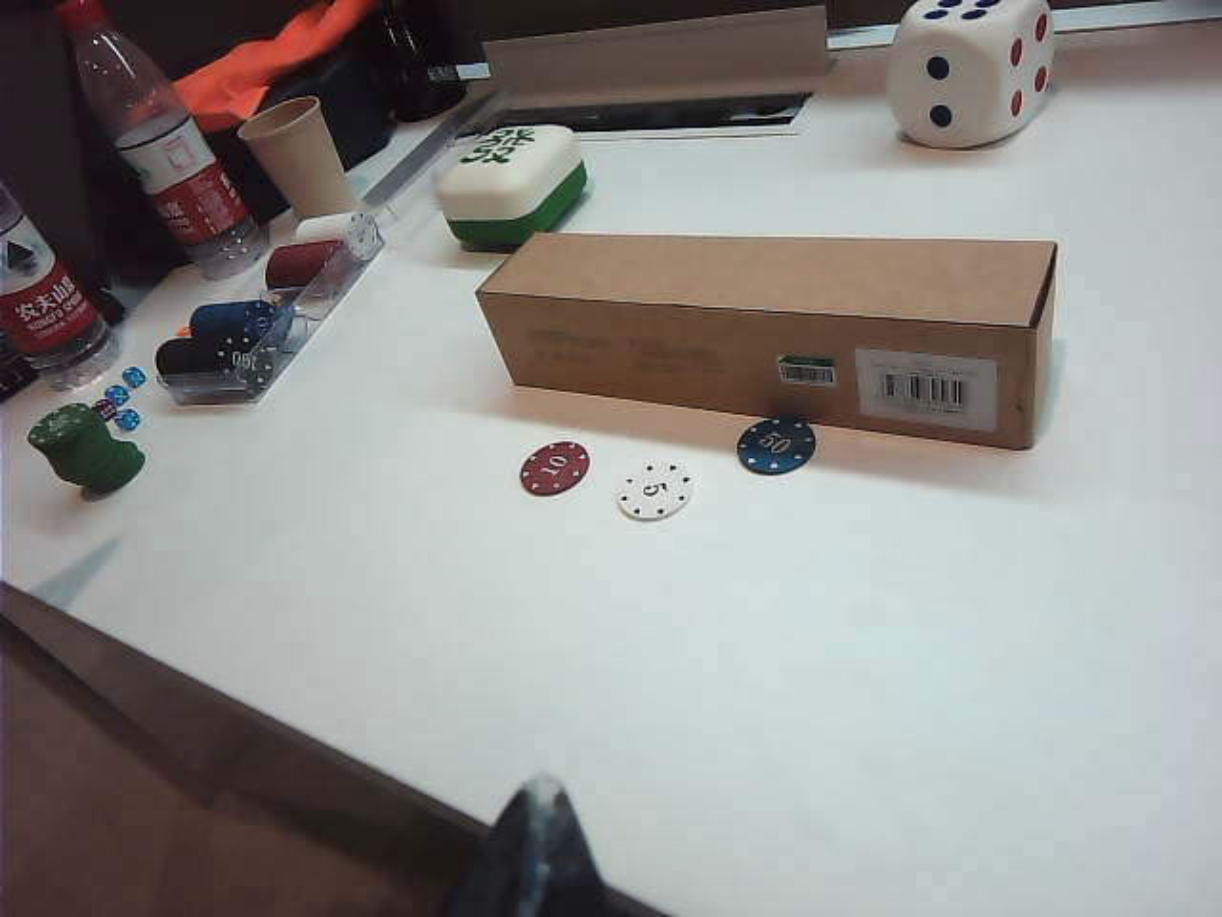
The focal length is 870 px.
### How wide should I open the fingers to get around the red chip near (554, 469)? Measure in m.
0.039

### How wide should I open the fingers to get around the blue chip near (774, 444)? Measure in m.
0.038

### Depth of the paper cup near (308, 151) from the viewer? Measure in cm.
75.0

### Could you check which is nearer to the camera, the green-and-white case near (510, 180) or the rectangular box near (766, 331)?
rectangular box

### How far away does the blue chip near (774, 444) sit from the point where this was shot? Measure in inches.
16.9

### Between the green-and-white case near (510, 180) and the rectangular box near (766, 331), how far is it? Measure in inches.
11.4

